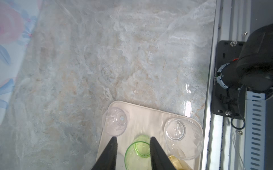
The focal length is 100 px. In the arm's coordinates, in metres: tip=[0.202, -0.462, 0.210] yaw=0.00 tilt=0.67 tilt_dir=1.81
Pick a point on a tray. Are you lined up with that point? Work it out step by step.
Tray: at (147, 114)
Where the gripper would land if it went straight down: (147, 117)
Gap right in the image ≈ 0.002 m
Gap up in the image ≈ 0.006 m
Image right, in the arm's axes = (cos(yaw), sin(yaw)) = (cos(0.00), sin(0.00)) = (1.000, 0.000)
Image up, in the arm's axes = (-sin(yaw), cos(yaw)) = (0.000, 1.000)
Move = gap right × image right + gap up × image up = 0.002 × (1.000, 0.000) + 0.006 × (0.000, 1.000) = (0.002, 0.006) m
Goal = tip + move = (0.202, -0.462) + (0.002, 0.006) = (0.204, -0.456) m
Distance to move = √(0.002² + 0.006²) = 0.006 m
Lined up (within 0.02 m)? 0.006 < 0.02, so yes
